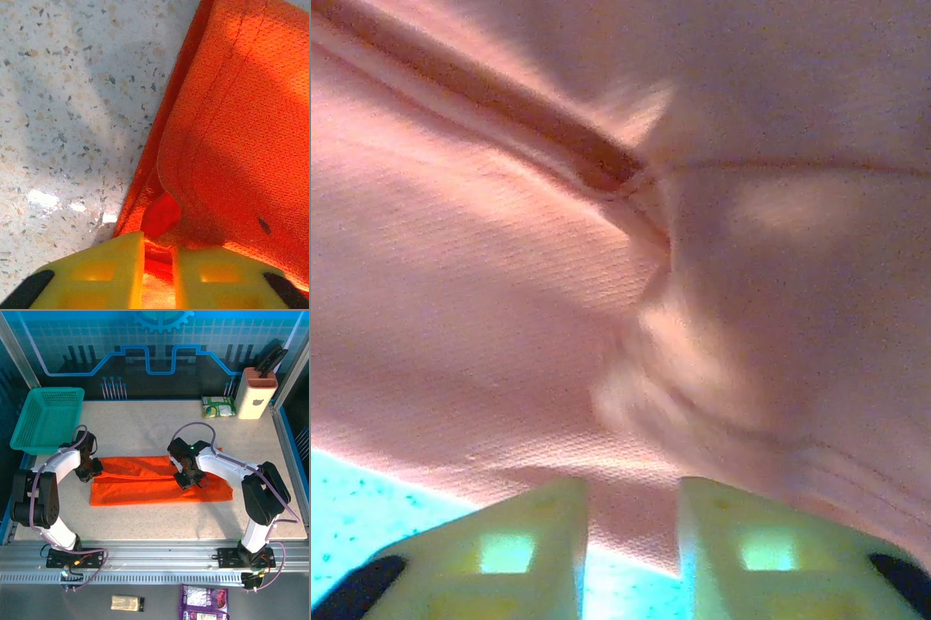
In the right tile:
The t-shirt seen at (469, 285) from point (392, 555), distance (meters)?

0.08

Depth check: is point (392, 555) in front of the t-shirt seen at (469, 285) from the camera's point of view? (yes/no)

Yes

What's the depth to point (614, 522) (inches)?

6

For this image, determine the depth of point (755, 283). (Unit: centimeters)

12

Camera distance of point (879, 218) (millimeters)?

123

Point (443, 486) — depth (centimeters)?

15

